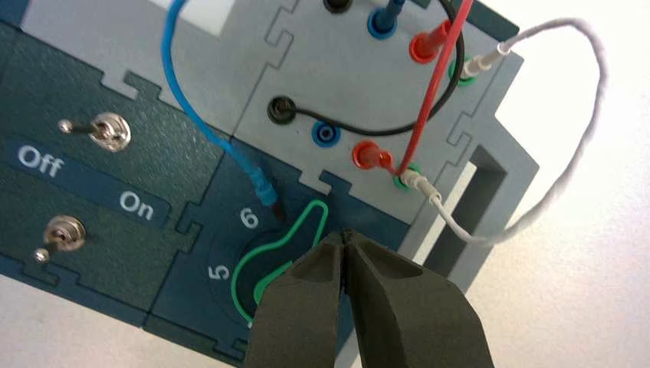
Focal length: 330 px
Distance from the grey jack panel near x=360, y=85 to the knob near x=261, y=264?
Taking depth into account, the knob near x=261, y=264 and the grey jack panel near x=360, y=85 are 0.098 m apart.

Please give distance of the point at x=496, y=201 from the point at x=585, y=61.
The Euclidean distance from the point at x=496, y=201 to the point at x=585, y=61 measures 0.176 m.

What's the depth of the point at x=496, y=201 in this frame?
Seen from the camera, the point at x=496, y=201 lies at a depth of 0.168 m.

Work out how far the grey jack panel near x=360, y=85 is from the camera's viewpoint.
The grey jack panel near x=360, y=85 sits 0.153 m from the camera.

Tell me the distance from the viewpoint to the knob near x=261, y=264.
From where the picture was taken, the knob near x=261, y=264 is about 0.159 m away.

